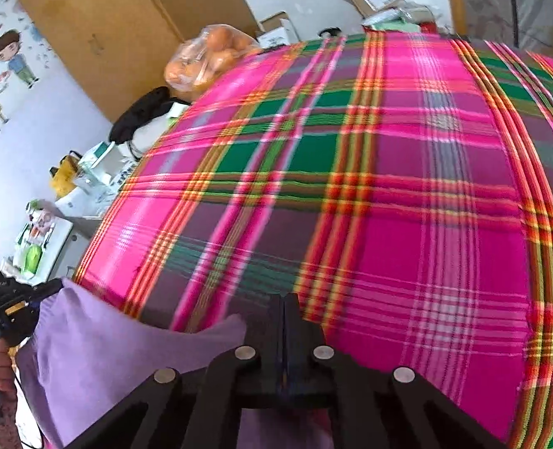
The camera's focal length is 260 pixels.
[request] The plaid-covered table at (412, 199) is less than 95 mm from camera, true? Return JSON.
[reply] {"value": false}
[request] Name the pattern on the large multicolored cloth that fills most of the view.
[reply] Plaid, with crossing stripes
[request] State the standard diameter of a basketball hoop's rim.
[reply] A standard basketball rim is 18 inches, or about 46 centimeters, in diameter.
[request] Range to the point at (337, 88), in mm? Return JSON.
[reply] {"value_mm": 231}
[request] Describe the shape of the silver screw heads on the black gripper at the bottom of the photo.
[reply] The screw heads are round.
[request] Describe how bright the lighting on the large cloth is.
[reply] The cloth is well lit, so its colors show clearly.
